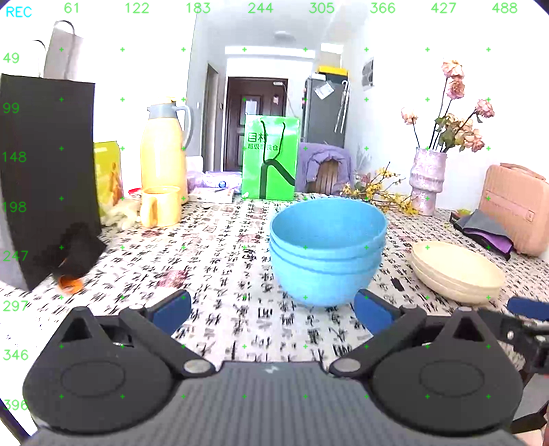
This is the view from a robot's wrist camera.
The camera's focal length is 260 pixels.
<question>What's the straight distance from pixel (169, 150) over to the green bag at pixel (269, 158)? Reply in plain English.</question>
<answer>The distance separating pixel (169, 150) and the green bag at pixel (269, 158) is roughly 12.4 inches.</answer>
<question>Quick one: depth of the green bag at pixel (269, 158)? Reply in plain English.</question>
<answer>Relative to the camera, the green bag at pixel (269, 158) sits at a depth of 31.3 inches.</answer>
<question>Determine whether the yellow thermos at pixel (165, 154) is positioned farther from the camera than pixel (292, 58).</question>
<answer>No.</answer>
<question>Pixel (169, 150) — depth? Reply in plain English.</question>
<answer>The z-distance from the camera to pixel (169, 150) is 24.6 inches.</answer>
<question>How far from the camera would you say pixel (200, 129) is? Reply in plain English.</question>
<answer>From the viewpoint of this photo, pixel (200, 129) is 136.3 inches away.</answer>
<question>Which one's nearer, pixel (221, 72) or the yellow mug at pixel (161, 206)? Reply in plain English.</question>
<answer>Weighing pixel (221, 72) against the yellow mug at pixel (161, 206) for camera distance, the nearer is the yellow mug at pixel (161, 206).</answer>
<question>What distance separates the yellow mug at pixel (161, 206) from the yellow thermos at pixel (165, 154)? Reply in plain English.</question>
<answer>The distance of the yellow mug at pixel (161, 206) from the yellow thermos at pixel (165, 154) is about 7.1 inches.</answer>
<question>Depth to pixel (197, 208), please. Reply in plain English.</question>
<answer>The z-distance from the camera to pixel (197, 208) is 26.8 inches.</answer>
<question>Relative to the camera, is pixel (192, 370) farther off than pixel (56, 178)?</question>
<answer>No.</answer>
